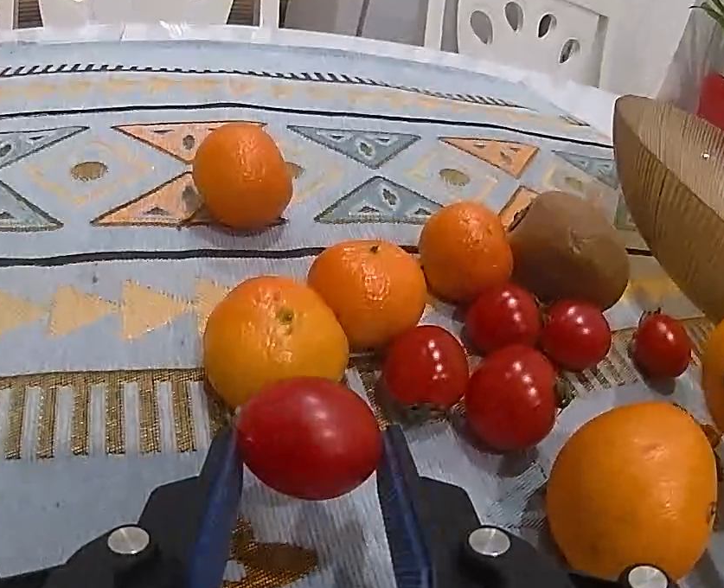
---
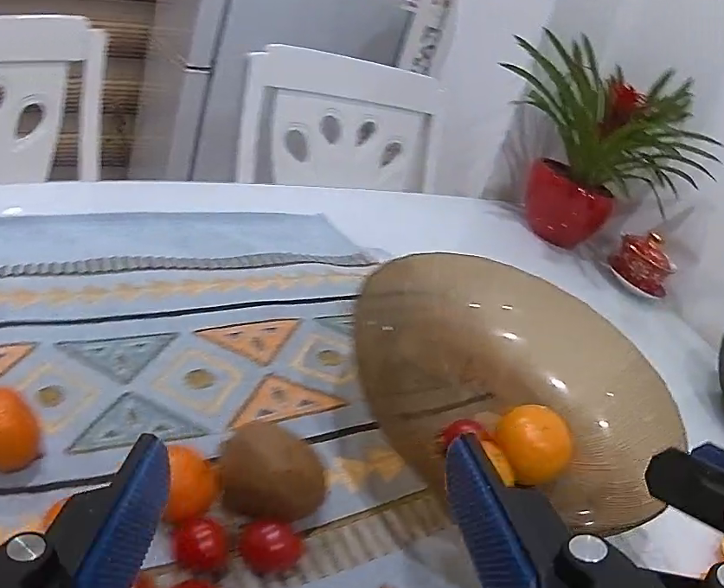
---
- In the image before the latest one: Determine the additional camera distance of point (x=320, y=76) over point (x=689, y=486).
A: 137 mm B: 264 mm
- B
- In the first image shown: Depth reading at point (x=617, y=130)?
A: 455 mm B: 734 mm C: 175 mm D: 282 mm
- D
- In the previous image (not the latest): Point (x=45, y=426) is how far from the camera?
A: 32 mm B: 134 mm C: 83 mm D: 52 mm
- B
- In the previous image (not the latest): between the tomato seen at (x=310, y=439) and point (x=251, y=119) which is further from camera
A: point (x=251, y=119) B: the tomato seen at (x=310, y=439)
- A
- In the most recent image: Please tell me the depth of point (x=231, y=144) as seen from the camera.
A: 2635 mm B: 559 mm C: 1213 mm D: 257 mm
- C
